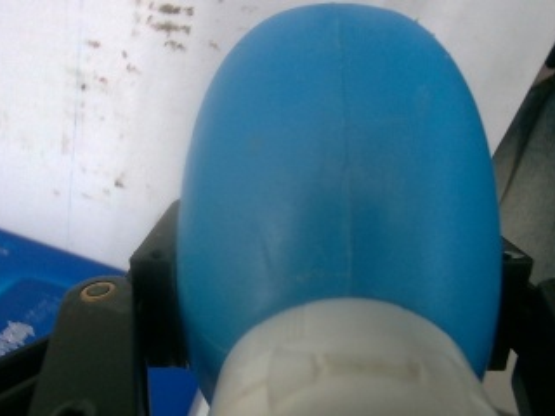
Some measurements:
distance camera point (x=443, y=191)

The depth is 68 millimeters.

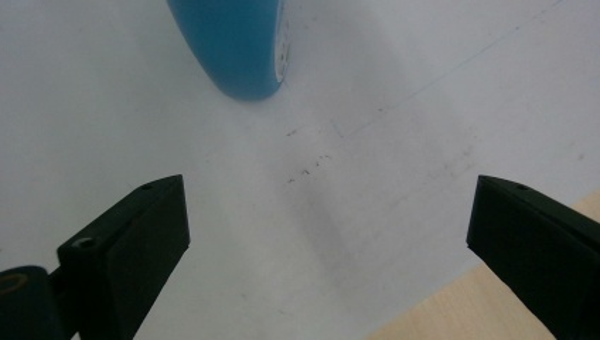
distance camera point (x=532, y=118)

The depth is 215 millimeters.

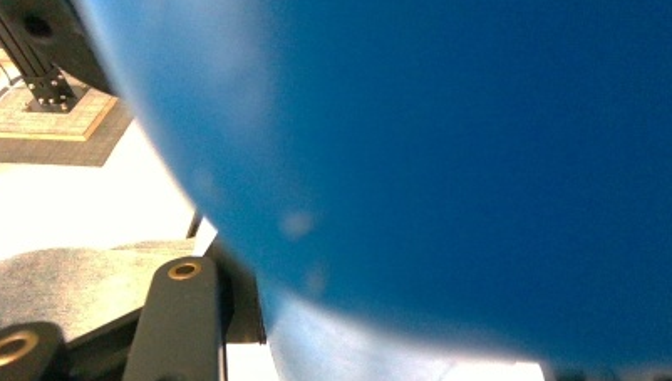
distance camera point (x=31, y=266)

The depth is 309 millimeters.

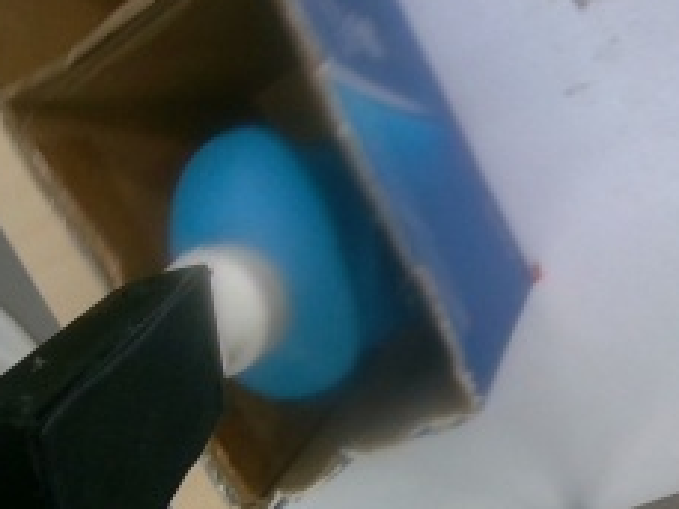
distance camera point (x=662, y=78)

The depth is 289 millimeters.

